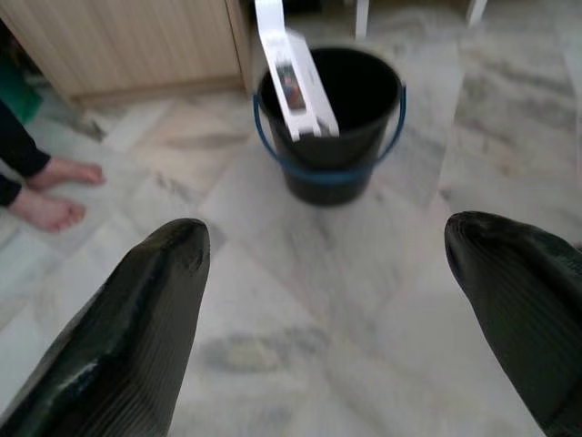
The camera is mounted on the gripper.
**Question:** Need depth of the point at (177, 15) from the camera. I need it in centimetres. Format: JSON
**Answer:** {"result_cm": 94.7}

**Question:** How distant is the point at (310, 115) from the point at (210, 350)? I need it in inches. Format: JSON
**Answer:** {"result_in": 20.1}

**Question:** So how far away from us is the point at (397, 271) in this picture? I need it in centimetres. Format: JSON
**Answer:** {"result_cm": 82.5}

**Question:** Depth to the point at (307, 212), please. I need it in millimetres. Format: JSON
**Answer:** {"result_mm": 923}

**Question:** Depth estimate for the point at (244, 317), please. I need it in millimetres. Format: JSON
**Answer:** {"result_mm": 786}

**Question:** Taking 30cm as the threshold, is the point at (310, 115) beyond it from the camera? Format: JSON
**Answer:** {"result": true}

